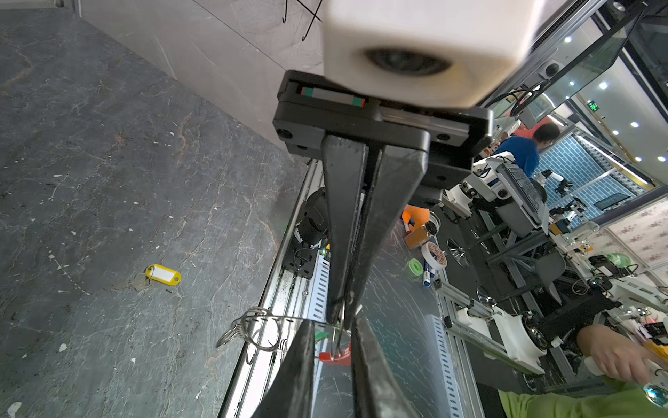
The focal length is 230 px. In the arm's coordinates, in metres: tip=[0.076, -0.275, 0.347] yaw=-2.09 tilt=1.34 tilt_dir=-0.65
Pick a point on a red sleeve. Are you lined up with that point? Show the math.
Red sleeve: pixel (336, 356)
Going straight down, the gripper lands: below the image
Error right in the image ≈ -0.007 m
Error up in the image ≈ -0.013 m (measured in the arm's xy plane; from this camera angle, the point appears above the landing spot)
Image right, in the arm's axes = (cos(yaw), sin(yaw)) = (cos(-2.09), sin(-2.09)) = (-0.496, -0.868)
Image up, in the arm's axes = (-sin(yaw), cos(yaw)) = (0.868, -0.496)
Move = error right × image right + error up × image up = -0.007 × (-0.496, -0.868) + (-0.013) × (0.868, -0.496) = (-0.008, 0.013) m
Target = tip + move = (0.076, -0.275) + (-0.008, 0.013) = (0.068, -0.262) m
Distance to move = √((-0.008)² + 0.013²) = 0.015 m
Lined up (within 0.02 m)? 0.015 < 0.02, so yes
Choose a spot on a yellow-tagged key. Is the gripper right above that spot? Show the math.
Yellow-tagged key: pixel (173, 278)
Going straight down, the gripper lands: below the image
Error right in the image ≈ -0.095 m
Error up in the image ≈ 0.160 m
Image right, in the arm's axes = (cos(yaw), sin(yaw)) = (cos(-2.09), sin(-2.09)) = (-0.496, -0.868)
Image up, in the arm's axes = (-sin(yaw), cos(yaw)) = (0.868, -0.496)
Move = error right × image right + error up × image up = -0.095 × (-0.496, -0.868) + 0.160 × (0.868, -0.496) = (0.186, 0.003) m
Target = tip + move = (0.076, -0.275) + (0.186, 0.003) = (0.262, -0.272) m
Distance to move = √(0.186² + 0.003²) = 0.186 m
Lined up (within 0.02 m)? 0.186 ≥ 0.02, so no
